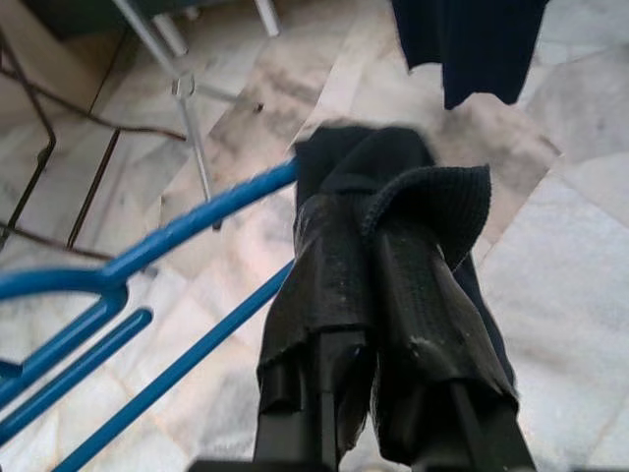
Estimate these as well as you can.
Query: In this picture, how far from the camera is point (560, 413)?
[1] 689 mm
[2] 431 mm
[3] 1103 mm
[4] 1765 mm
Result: 1
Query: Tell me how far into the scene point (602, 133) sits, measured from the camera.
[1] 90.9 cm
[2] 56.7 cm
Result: 1
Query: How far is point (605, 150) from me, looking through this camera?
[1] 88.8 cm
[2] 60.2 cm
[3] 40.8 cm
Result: 1
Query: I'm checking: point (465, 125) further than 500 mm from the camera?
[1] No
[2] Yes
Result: 2
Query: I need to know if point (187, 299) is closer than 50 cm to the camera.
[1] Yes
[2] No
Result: 2
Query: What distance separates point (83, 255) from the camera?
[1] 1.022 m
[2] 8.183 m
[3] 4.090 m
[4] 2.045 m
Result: 1
